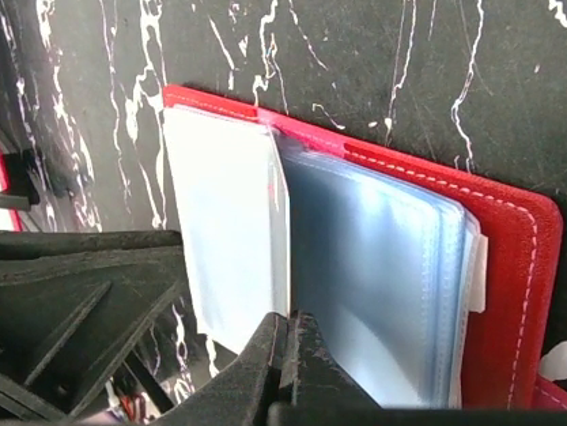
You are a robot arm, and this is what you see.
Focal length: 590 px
lens-to-point x=237, y=199 distance ... 182 mm
camera-to-point x=506, y=138 distance ... 113 mm
far object point x=211, y=369 vs point x=273, y=109 ... point x=211, y=369
depth at point x=452, y=68 ... 119 mm
spatial distance point x=159, y=185 to point x=18, y=380 ... 100 mm
